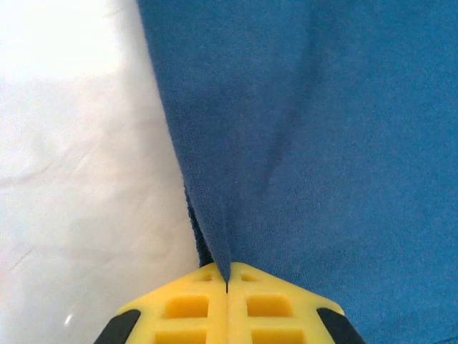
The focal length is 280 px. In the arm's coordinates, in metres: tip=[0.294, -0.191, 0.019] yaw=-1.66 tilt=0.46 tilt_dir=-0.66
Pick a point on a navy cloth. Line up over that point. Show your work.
Navy cloth: at (312, 109)
Where the gripper would land: (226, 278)
Error right in the picture ~ 0.030 m
Error up in the picture ~ 0.056 m
Picture right, in the arm's axes = (cos(yaw), sin(yaw)) = (cos(-1.66), sin(-1.66)) = (-0.089, -0.996)
Picture up, in the arm's axes = (-sin(yaw), cos(yaw)) = (0.996, -0.089)
Move = error right * picture right + error up * picture up = 0.030 * (-0.089, -0.996) + 0.056 * (0.996, -0.089) = (0.053, -0.035) m
Target = tip + move = (0.294, -0.191) + (0.053, -0.035) = (0.347, -0.226) m
Distance to move = sqrt(0.053**2 + (-0.035)**2) = 0.064 m
Lined up before the move (within 0.02 m)? 0.064 >= 0.02, so no
